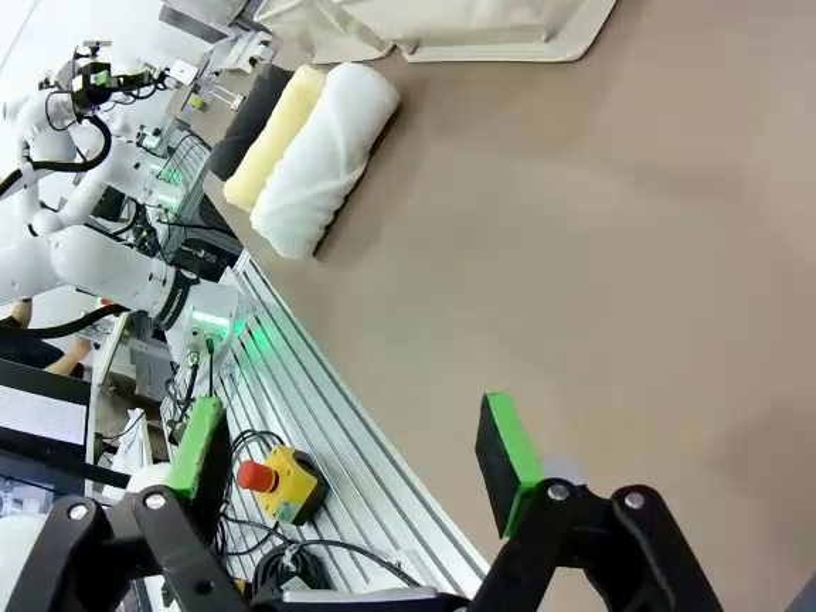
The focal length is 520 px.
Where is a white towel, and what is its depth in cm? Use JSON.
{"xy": [323, 165], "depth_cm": 51.1}
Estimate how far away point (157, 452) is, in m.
1.107
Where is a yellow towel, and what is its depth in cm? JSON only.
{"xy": [301, 94], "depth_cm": 62.7}
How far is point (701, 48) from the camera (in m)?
0.268
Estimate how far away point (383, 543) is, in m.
0.518
